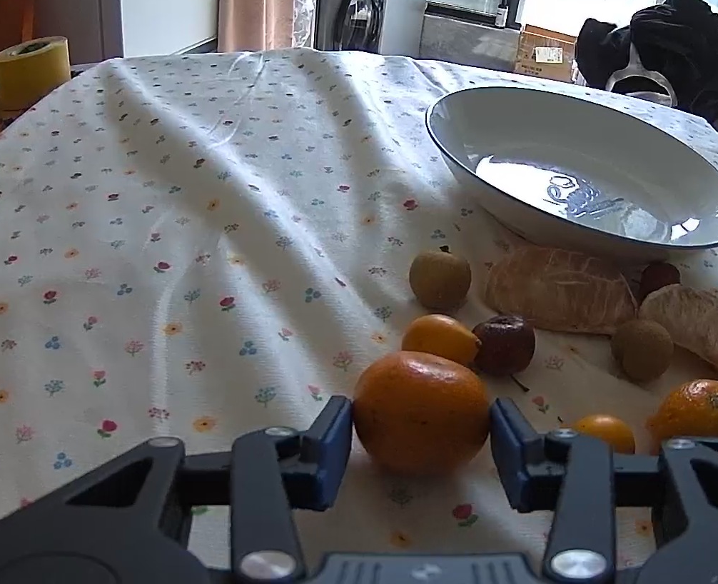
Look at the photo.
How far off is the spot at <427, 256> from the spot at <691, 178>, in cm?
22.5
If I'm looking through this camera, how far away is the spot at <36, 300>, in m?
0.214
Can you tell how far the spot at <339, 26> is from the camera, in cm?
168.5
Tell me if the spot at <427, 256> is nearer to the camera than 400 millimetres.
Yes.
